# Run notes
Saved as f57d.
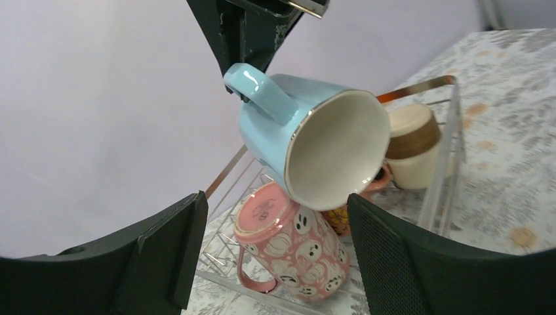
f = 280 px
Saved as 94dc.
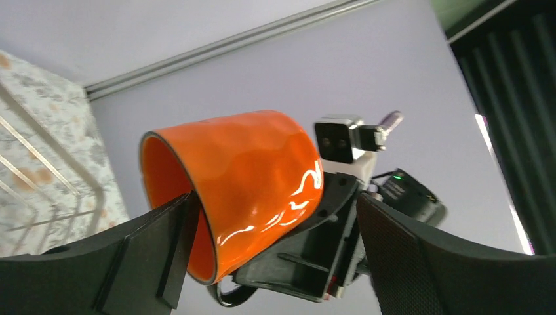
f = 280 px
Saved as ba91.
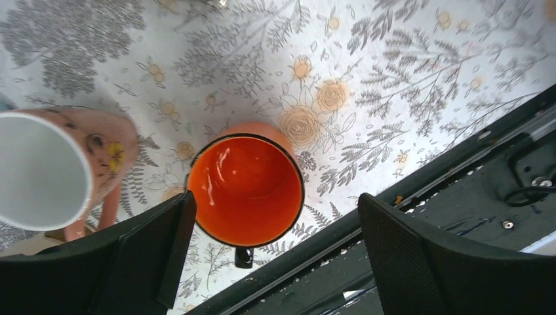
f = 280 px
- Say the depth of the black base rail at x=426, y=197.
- The black base rail at x=426, y=197 sits about 30.1 cm away.
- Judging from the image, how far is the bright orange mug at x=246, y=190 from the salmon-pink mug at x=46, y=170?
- Approximately 15.9 cm.
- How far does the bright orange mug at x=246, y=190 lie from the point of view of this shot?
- About 27.9 cm from the camera.
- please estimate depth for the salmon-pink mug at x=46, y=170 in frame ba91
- That's 20.5 cm.
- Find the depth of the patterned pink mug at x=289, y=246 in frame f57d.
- Estimated at 26.7 cm.
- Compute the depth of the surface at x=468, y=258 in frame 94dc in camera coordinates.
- I'd say 6.1 cm.
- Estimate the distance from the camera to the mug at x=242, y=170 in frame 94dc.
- It's 13.8 cm away.
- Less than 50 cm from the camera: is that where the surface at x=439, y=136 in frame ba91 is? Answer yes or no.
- Yes.
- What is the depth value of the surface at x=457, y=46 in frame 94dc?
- That's 217.6 cm.
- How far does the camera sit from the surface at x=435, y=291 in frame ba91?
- About 7.5 cm.
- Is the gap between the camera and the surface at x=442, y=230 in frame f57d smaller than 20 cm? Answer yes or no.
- No.
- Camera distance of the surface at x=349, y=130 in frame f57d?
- It's 19.1 cm away.
